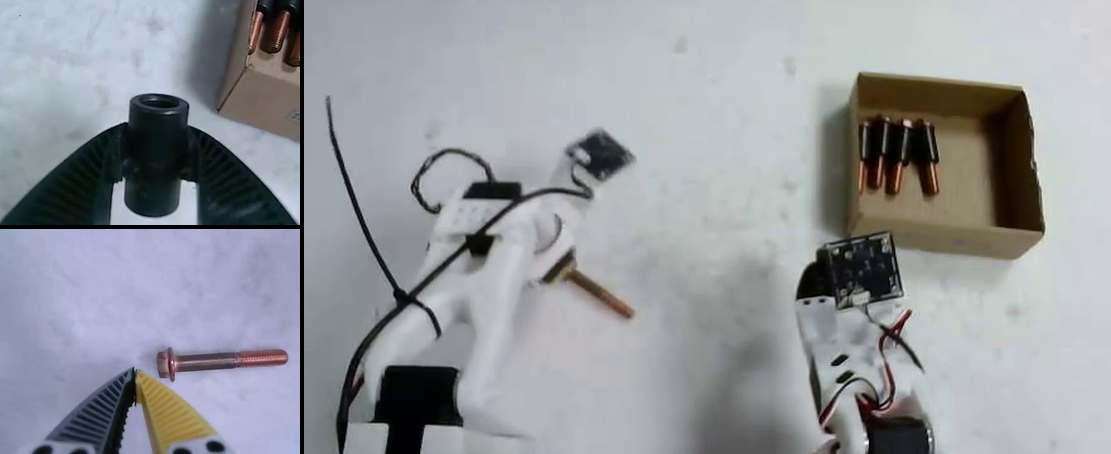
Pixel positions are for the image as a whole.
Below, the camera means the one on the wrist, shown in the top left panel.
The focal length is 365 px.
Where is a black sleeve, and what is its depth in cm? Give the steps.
Pixel: (157, 150)
Endpoints: (158, 94), (158, 216)
Span in the image = 216 − 94 = 122 px
Real span ≈ 4.4 cm
Depth = focal length × real span / span in the image = 365 × 4.4 / 122 = 13.2 cm
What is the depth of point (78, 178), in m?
0.103
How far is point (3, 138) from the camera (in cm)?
18.9
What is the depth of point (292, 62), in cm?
22.9
